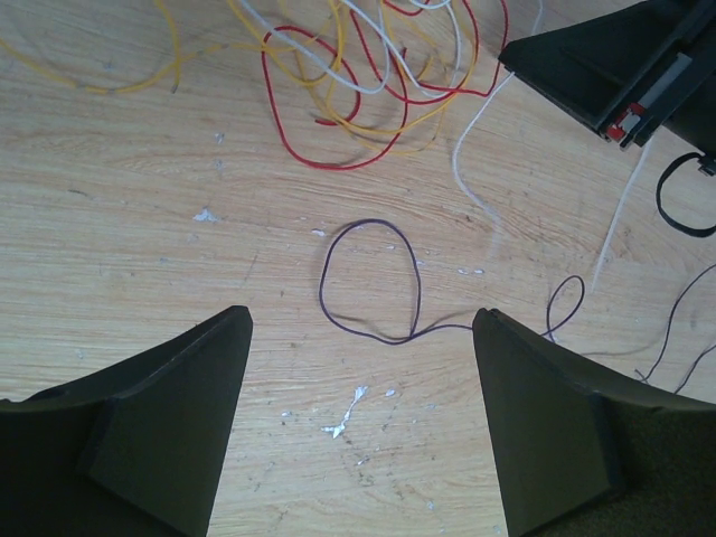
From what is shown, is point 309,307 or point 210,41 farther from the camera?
point 309,307

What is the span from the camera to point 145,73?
0.216 meters

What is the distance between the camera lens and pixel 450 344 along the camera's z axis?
0.326 metres

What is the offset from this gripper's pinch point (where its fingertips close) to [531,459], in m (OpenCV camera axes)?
(0.044, 0.024, -0.054)

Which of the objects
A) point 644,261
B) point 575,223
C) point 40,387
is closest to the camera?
point 40,387

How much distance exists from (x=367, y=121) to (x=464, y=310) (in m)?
0.154

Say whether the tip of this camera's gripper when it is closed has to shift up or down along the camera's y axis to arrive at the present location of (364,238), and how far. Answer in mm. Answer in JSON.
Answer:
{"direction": "up", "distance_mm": 38}

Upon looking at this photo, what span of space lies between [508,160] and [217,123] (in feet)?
0.688

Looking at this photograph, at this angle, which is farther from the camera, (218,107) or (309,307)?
(309,307)

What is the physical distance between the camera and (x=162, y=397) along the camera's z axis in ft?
0.280

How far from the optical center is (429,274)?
30.9cm

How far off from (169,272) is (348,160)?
0.403 feet

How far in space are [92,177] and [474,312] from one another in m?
0.261

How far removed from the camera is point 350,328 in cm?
28.7

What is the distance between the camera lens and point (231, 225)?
0.802ft

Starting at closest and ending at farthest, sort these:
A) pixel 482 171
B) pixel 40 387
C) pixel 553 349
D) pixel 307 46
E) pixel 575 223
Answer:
pixel 553 349
pixel 40 387
pixel 307 46
pixel 482 171
pixel 575 223

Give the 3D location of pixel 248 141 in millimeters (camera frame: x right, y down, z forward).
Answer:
(-61, -71, 242)

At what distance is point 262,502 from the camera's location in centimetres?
27.6

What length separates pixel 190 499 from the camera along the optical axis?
0.324 feet

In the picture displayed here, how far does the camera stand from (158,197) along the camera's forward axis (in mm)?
226

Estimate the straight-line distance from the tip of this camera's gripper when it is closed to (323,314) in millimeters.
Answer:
129

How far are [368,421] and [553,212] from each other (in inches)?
8.70

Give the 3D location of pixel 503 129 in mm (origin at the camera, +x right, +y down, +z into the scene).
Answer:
(107, -103, 321)

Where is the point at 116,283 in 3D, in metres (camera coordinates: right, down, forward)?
(-0.124, 0.007, 0.223)

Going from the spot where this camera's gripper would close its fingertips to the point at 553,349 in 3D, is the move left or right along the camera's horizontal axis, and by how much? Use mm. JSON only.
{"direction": "right", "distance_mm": 51}

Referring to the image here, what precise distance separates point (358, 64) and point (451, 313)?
7.11 inches

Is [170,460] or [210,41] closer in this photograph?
[170,460]
